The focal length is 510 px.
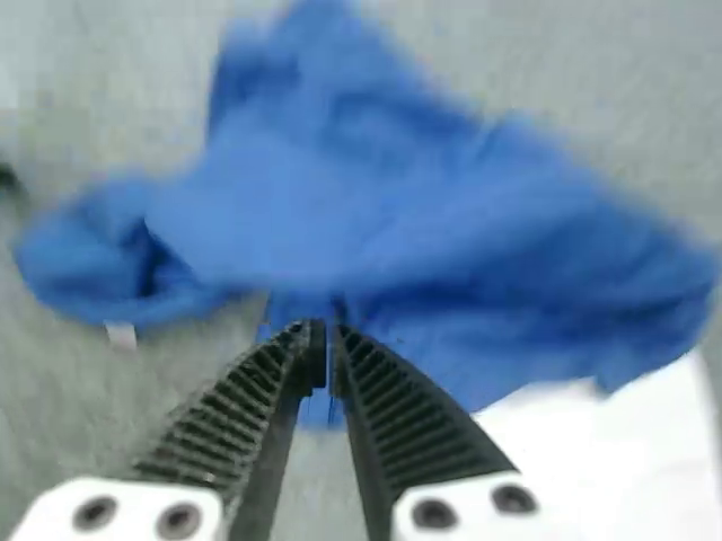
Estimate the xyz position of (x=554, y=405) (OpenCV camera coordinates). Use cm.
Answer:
(10.3, 7.3, 26.5)

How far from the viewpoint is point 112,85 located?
26.9 centimetres

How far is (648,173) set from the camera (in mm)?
275

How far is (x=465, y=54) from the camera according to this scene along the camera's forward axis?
0.28 m

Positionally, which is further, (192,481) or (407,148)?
(407,148)

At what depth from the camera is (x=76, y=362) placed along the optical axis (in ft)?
0.86

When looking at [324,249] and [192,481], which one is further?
[324,249]

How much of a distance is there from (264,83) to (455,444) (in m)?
0.23

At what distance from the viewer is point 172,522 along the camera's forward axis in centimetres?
7.1

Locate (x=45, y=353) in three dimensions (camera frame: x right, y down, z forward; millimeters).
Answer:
(-157, 46, 262)

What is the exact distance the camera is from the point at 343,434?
26.5cm

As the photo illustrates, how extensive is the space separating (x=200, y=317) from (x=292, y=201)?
77 mm

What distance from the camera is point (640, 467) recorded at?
0.873 feet

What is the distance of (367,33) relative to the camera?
0.27m

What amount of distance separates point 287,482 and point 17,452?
13.7 centimetres

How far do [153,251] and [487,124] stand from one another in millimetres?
185

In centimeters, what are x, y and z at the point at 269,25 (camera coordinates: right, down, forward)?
(-4.5, -12.6, 27.2)

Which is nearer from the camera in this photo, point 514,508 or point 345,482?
point 514,508

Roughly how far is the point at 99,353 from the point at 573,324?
0.790 ft

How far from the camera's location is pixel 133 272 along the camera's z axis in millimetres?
253

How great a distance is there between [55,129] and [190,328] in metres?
0.13
